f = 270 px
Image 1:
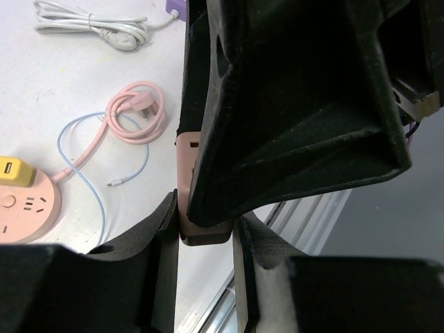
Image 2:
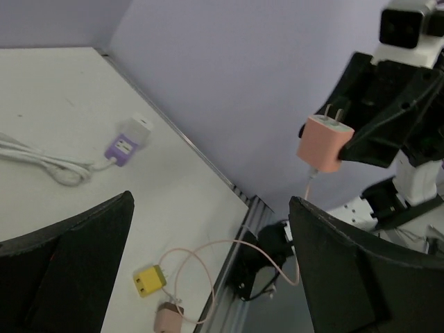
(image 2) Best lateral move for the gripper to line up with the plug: left.
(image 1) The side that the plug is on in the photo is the left.
